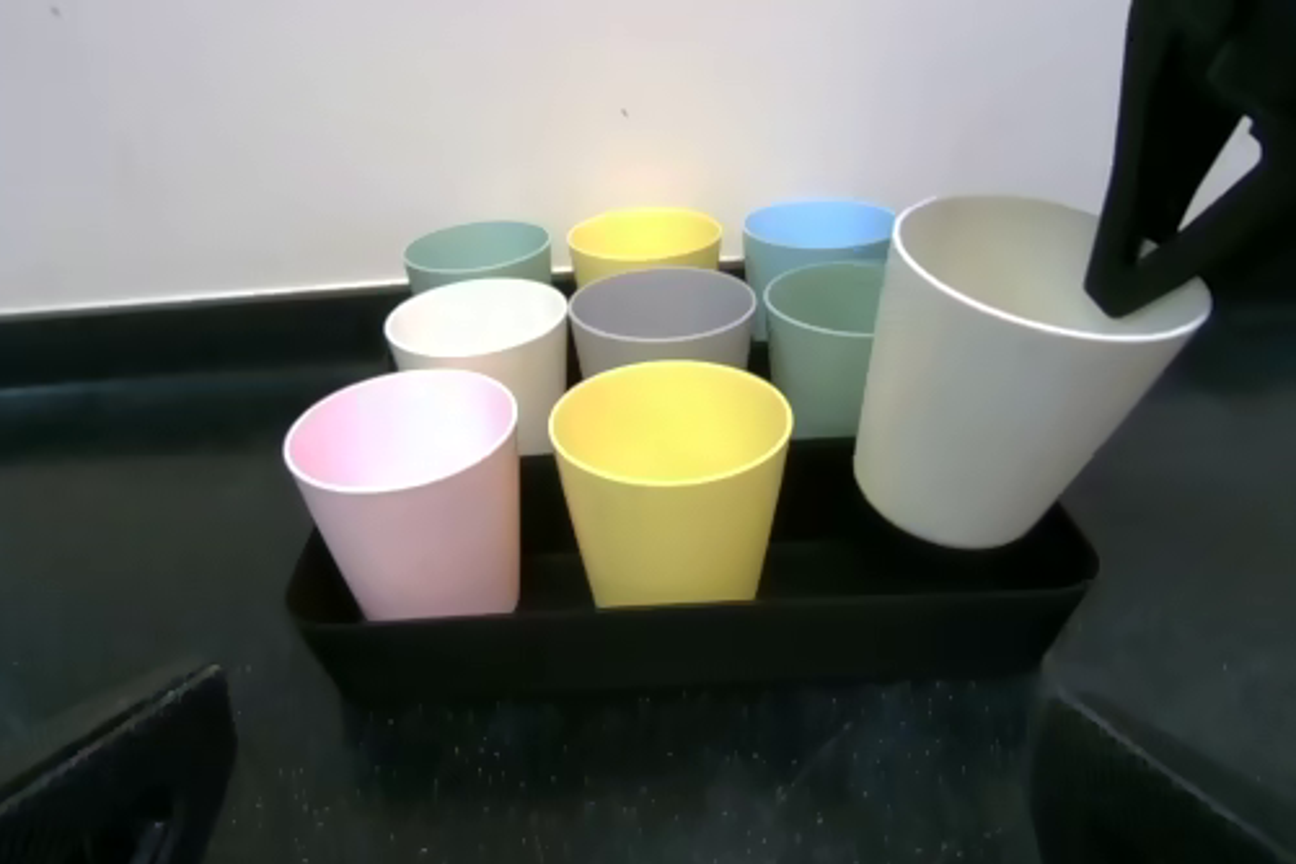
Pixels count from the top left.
1. Could you tell me the width of the white cup at (1010, 373), in cm?
6.8 centimeters
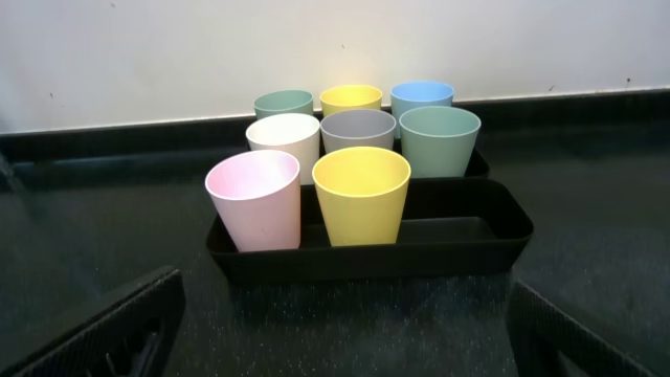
2. Could you tell me the width of the mint cup at (438, 127), in cm?
6.9 centimeters
